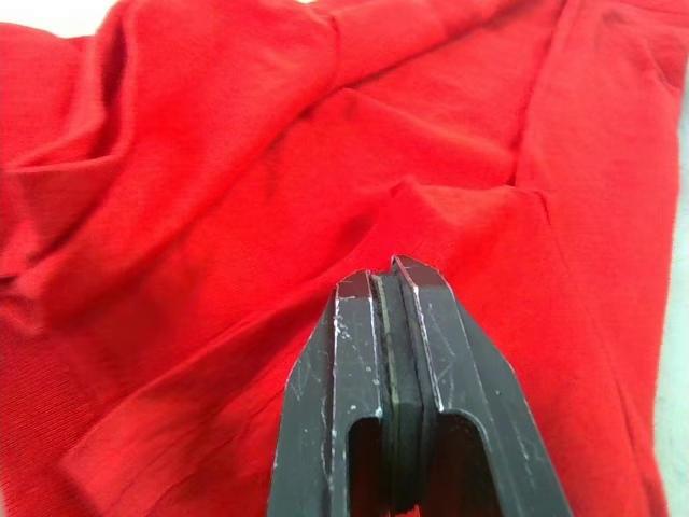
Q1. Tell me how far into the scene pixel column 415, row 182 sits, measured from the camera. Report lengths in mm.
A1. About 130mm

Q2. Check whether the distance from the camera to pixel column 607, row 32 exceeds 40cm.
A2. Nope

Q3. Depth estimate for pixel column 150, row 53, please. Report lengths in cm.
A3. About 11cm

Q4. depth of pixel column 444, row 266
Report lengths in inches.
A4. About 4in

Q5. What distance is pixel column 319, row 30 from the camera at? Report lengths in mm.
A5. About 138mm

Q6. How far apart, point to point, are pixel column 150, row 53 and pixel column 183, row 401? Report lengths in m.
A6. About 0.09m

